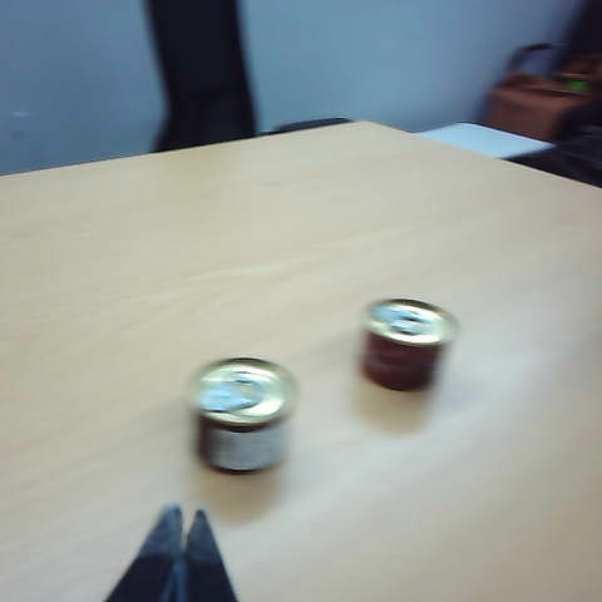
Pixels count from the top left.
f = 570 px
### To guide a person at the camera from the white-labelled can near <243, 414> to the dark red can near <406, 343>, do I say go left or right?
right

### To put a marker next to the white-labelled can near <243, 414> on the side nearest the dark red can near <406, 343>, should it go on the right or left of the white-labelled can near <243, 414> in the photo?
right

